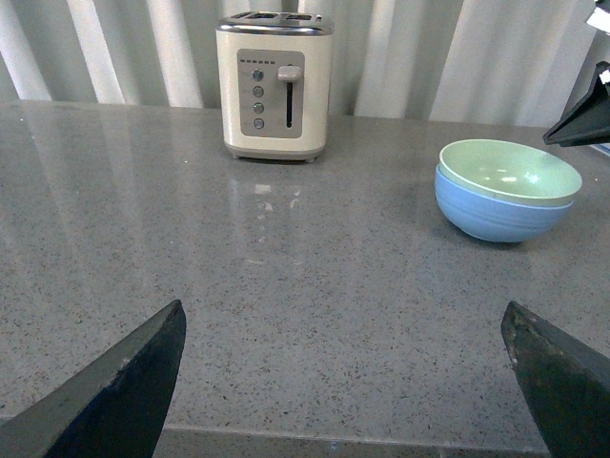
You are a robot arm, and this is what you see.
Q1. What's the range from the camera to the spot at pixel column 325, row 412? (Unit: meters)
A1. About 0.234 m.

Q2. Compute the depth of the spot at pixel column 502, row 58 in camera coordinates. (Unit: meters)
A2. Roughly 0.729 m from the viewpoint.

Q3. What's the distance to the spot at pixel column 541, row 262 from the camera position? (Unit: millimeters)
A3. Its depth is about 376 mm.

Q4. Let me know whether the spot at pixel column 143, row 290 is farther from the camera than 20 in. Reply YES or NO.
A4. NO.

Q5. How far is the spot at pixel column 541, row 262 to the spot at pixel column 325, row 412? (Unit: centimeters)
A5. Close to 27.7 cm.

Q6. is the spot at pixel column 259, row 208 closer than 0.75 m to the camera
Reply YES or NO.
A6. YES.

